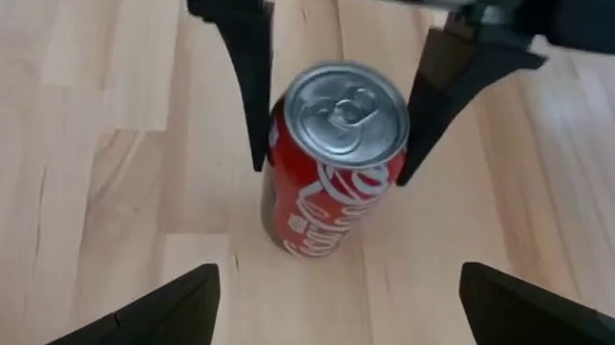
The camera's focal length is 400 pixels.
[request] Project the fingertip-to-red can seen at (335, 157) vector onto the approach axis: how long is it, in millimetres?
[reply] about 61mm
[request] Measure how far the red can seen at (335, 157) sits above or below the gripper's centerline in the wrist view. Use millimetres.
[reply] up: 19mm
